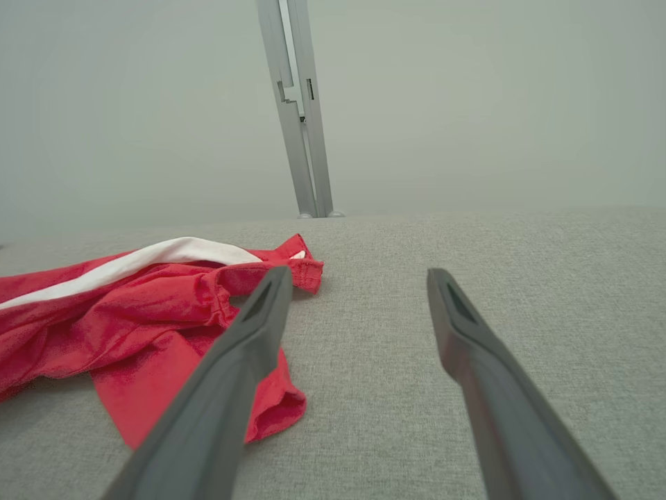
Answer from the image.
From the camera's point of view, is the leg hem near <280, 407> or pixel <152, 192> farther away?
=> That's pixel <152, 192>.
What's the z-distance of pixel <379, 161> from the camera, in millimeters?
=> 672 mm, roughly.
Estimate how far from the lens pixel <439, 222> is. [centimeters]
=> Maybe 38.4 cm.
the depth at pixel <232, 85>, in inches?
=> It's about 24.7 in away.
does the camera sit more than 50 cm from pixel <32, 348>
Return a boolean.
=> False
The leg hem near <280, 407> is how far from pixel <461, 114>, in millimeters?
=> Somewhere around 594 mm.
